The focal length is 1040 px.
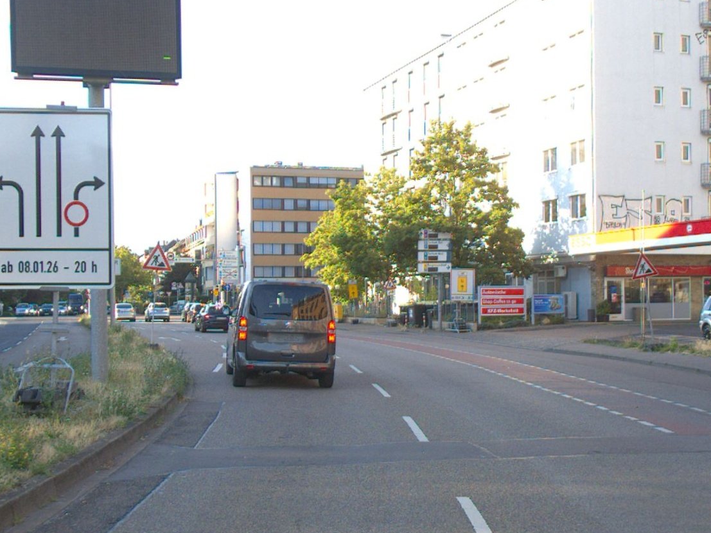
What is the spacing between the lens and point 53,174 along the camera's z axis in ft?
40.1

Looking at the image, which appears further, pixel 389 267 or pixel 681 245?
pixel 389 267

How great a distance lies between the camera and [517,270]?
5548 cm

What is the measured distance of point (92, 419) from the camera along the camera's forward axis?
37.3 feet

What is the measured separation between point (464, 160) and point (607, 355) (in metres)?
28.4

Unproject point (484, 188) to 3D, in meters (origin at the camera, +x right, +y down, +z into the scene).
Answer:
(6.98, -4.03, 56.12)

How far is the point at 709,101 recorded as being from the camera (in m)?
59.4

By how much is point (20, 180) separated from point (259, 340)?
6705 millimetres

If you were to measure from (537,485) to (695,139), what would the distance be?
5121 centimetres

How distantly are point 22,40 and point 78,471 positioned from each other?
28.4 feet

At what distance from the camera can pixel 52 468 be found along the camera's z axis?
823 centimetres

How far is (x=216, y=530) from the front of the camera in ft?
22.5

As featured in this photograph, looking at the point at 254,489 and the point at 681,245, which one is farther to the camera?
the point at 681,245

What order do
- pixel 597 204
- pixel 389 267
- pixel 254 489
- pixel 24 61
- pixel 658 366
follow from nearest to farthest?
1. pixel 254 489
2. pixel 24 61
3. pixel 658 366
4. pixel 597 204
5. pixel 389 267

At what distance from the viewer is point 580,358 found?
91.6 feet

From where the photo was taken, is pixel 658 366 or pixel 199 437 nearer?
pixel 199 437

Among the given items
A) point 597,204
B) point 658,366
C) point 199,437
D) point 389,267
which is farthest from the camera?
point 389,267

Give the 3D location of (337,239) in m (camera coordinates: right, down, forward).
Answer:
(-1.21, -1.68, 69.97)

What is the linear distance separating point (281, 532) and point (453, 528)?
1174mm

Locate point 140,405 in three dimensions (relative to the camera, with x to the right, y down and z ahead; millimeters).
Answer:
(-2597, 1611, 12558)

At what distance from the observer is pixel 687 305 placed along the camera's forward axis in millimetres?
56044

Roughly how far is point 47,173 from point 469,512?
23.0 feet

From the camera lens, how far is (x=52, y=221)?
12.2 metres
